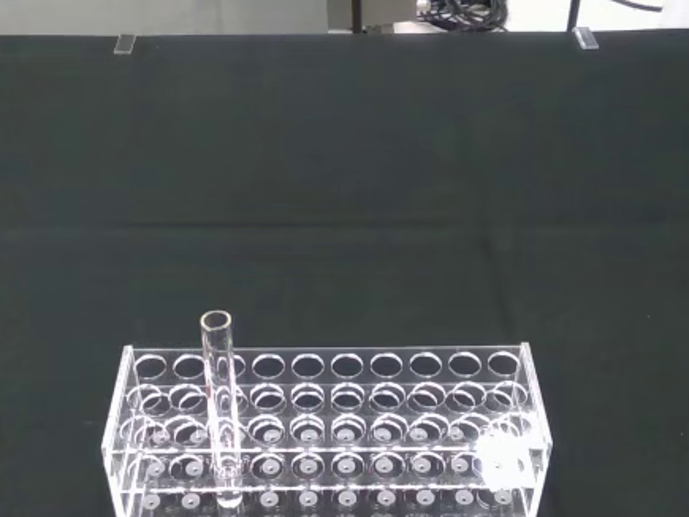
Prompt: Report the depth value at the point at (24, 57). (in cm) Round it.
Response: Around 101 centimeters.

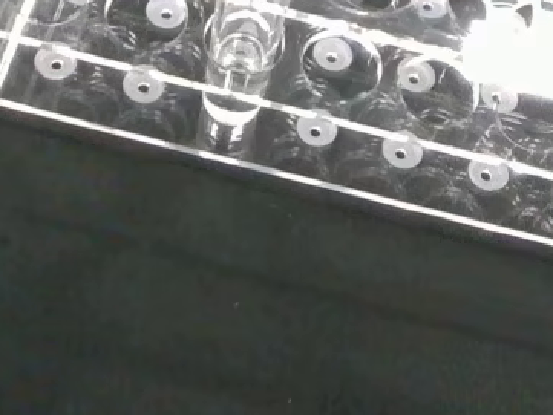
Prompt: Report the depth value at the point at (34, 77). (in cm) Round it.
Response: Around 25 centimeters.

